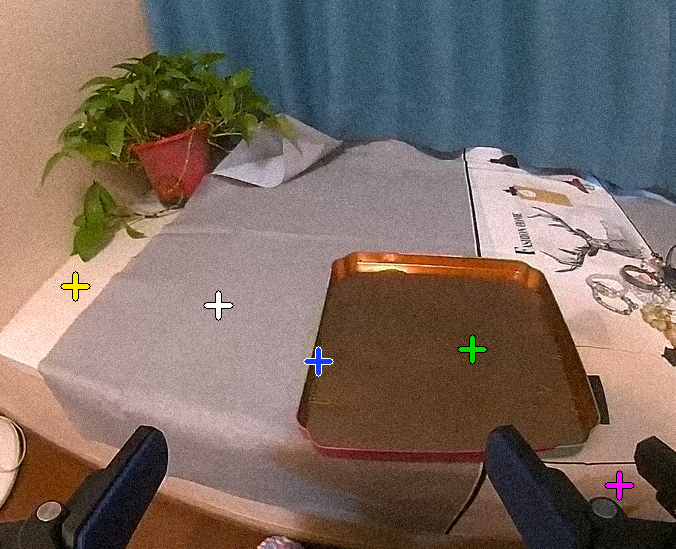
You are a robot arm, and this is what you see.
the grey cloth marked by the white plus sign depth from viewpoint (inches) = 17
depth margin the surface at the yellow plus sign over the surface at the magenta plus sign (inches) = 11
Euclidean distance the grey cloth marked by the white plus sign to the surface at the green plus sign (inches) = 11
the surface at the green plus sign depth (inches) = 13
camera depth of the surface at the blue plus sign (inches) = 13
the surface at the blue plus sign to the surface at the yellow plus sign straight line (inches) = 17
